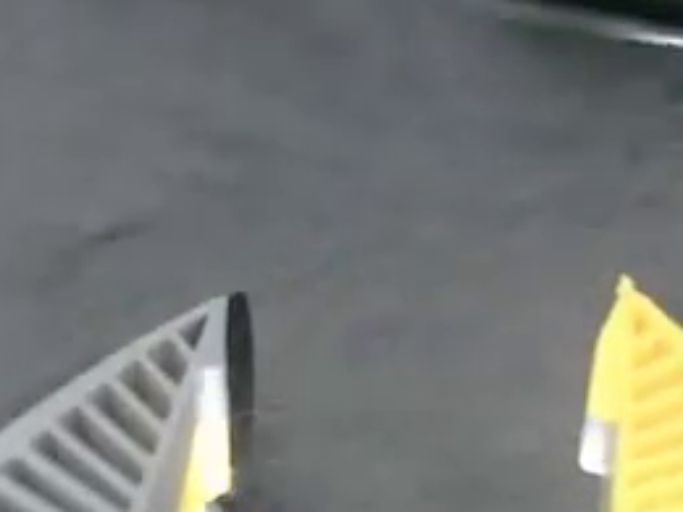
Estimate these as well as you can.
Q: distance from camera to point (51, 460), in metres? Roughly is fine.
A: 0.10
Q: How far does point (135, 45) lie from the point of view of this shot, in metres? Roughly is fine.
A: 0.17
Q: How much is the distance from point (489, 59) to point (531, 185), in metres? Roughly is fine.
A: 0.02
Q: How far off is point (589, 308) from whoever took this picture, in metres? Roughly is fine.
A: 0.17
